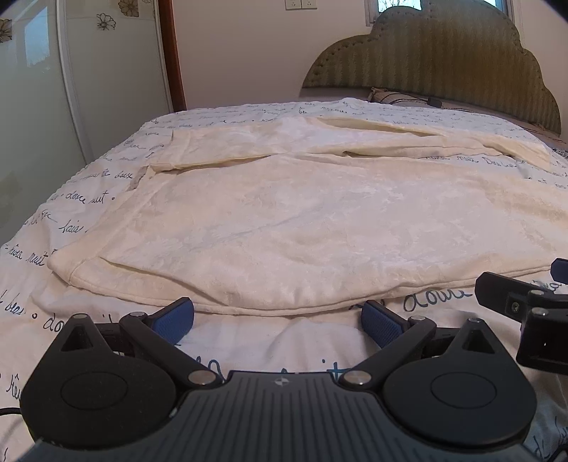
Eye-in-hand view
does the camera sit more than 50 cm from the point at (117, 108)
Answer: yes
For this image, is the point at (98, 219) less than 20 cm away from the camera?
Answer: no
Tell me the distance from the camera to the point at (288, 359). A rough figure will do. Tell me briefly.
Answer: Estimated at 14 cm.
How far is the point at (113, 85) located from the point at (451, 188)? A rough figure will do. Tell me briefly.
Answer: About 126 cm, straight-line.
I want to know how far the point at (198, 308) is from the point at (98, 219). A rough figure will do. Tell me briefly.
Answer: 20 cm or so.
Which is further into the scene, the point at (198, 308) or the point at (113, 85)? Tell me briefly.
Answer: The point at (113, 85) is the more distant one.
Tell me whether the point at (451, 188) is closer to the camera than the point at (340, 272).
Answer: no
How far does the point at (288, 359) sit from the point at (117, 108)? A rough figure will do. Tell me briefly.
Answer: Best guess: 124 cm.
